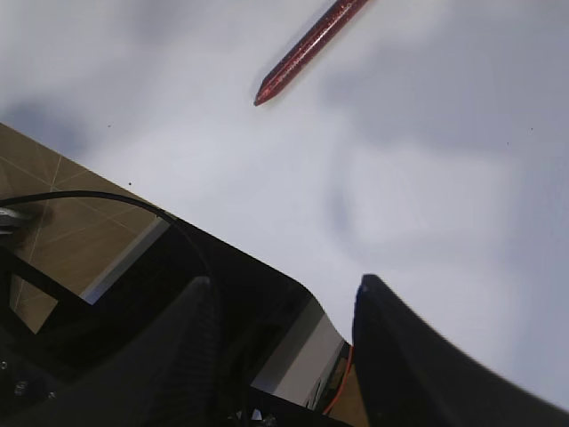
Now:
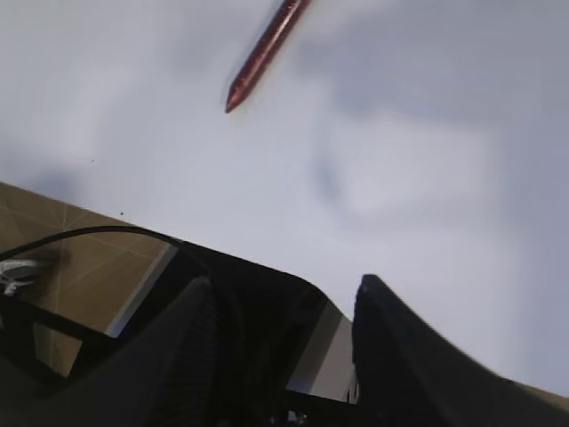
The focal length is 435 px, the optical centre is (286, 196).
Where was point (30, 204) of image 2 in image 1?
[23, 155]
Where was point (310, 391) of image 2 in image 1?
[275, 392]
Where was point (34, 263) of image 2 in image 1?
[15, 214]
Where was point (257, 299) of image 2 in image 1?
[238, 291]
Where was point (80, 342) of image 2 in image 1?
[55, 301]
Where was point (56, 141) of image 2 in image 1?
[76, 101]
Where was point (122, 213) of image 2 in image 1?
[130, 184]
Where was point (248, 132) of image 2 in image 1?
[271, 128]
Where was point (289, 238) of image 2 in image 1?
[291, 240]
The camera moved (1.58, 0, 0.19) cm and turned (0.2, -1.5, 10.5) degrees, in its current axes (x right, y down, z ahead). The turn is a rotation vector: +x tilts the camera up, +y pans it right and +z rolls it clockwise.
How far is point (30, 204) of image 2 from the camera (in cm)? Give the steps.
Match in image 1: (23, 155)
Lens distortion: small
Corrected for the turn = (23, 155) rotated by (-0.2, 1.5, -10.5) degrees = (35, 204)
Shift in x = 35 - 30 = 5 px, too small to triangulate
Depth by eye ≈ 131.8 cm
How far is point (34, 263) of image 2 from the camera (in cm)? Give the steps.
Match in image 1: (15, 214)
Lens distortion: small
Corrected for the turn = (15, 214) rotated by (-0.2, 1.5, -10.5) degrees = (38, 263)
Shift in x = 38 - 34 = 4 px, too small to triangulate
Depth by eye ≈ 131.0 cm
